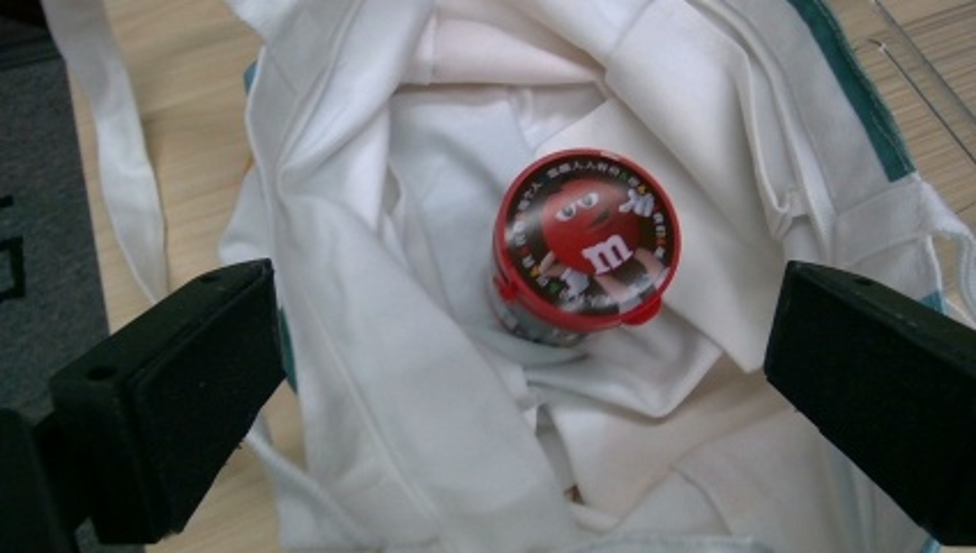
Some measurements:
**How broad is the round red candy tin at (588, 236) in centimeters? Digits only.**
6.5

